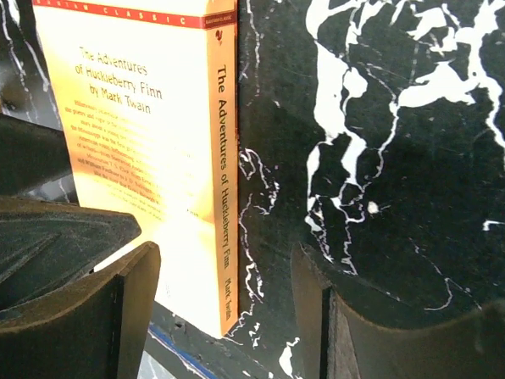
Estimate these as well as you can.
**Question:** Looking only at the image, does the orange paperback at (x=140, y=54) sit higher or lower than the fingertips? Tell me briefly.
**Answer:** In the image, the orange paperback at (x=140, y=54) appears higher than the fingertips.

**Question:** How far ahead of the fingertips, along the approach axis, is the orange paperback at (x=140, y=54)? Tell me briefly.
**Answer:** Looks like 0.055 m.

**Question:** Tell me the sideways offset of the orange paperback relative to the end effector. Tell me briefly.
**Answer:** Probably 0.031 m left.

